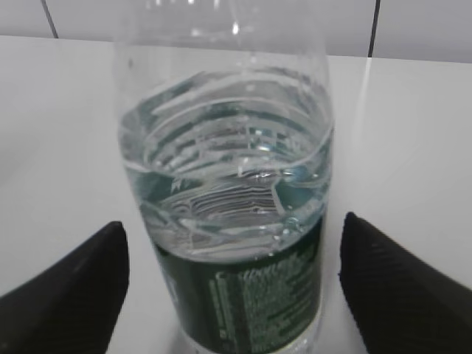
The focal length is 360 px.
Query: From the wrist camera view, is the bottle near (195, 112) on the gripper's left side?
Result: yes
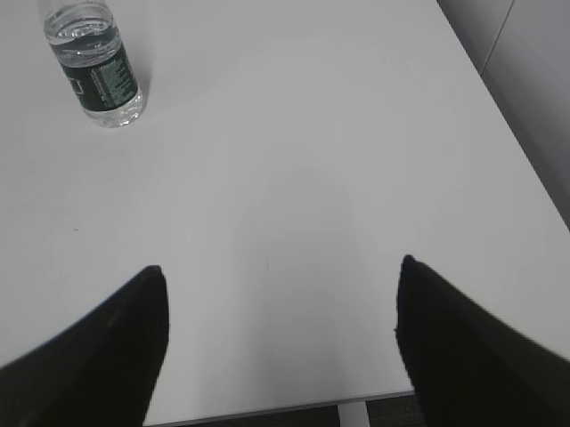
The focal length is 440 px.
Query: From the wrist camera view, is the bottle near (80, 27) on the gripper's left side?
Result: yes
